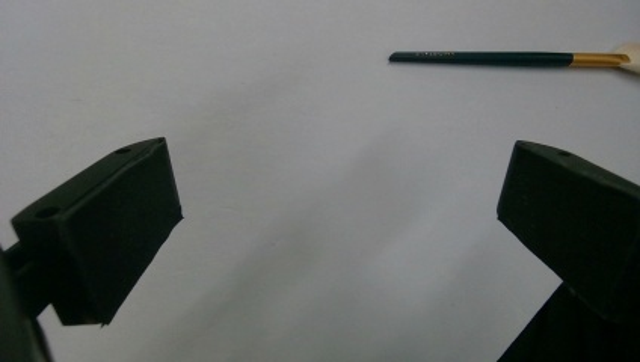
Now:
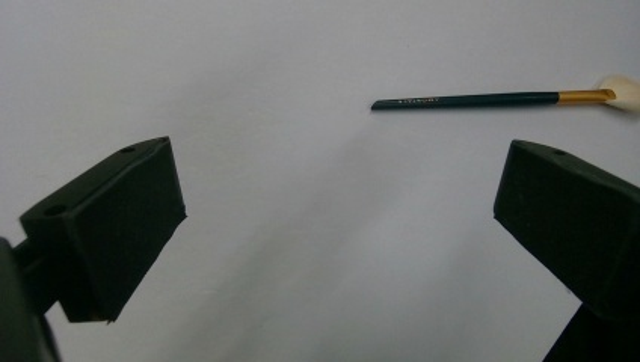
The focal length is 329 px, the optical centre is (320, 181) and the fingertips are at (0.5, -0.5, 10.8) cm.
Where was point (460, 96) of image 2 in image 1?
[476, 52]
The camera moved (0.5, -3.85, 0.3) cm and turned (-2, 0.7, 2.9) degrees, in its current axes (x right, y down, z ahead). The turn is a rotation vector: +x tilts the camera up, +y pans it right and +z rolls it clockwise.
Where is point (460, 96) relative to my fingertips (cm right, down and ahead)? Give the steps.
Same point in image 1: (476, 52)
Lens distortion: small
Without the rotation = (476, 52) rotated by (2, -0.7, -2.9) degrees = (466, 32)
Disparity in y = 32 - 96 = -64 px
Pixels from centre = 32 - 181 = -149 px
Depth = (focal length × move down - pixels from centre × move ahead) / disparity = (329 × (-3.85) - (-149) × 0.3) / (-64) = (-1266.65 - (-44.7)) / (-64) = -1221.95 / (-64) = 19.1 cm
Right of the camera = (x - centre x) × depth / focal length = (460 - 320) × 19.1 / 329 = 8.1 cm
Down from the camera = (y - centre y) × depth / focal length = (96 - 181) × 19.1 / 329 = -4.9 cm
From the fingertips = (right, down, depth) - fingertips = (8.1, -4.9, 19.1) - (0.5, -0.5, 10.8) = (7.6, -4.4, 8.3) cm
Would closing now pinch that exact spot? no
